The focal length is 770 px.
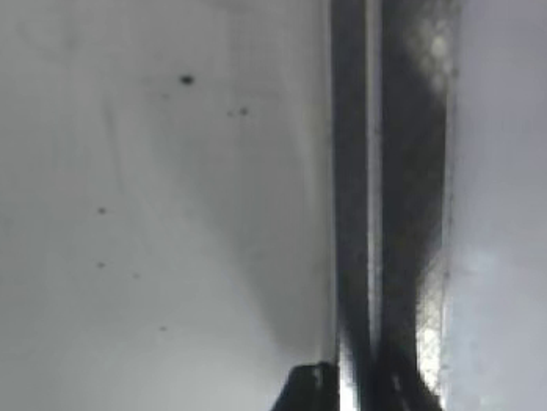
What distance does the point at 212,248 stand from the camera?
0.111 metres

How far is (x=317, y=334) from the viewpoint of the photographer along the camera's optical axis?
0.118 metres

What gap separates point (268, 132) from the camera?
0.343ft

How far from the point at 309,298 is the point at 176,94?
36mm

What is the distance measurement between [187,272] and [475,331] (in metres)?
0.044

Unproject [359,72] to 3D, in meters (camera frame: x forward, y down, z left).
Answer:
(0.102, -0.018, -0.011)

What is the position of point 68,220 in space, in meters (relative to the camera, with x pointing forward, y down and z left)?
(0.111, 0.002, 0.029)

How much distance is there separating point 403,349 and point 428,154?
0.032m

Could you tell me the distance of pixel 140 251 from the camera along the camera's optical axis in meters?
0.112

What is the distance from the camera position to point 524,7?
9.7 centimetres

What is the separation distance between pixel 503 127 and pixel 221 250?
4.3 cm

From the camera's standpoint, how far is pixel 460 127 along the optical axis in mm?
104

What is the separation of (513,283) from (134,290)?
0.184 ft

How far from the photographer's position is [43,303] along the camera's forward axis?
4.63 inches

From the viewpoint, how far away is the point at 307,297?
11.4cm

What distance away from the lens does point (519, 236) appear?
11.0cm

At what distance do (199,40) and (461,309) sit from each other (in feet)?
0.179

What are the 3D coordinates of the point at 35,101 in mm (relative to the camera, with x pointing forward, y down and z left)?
(105, -14, 31)
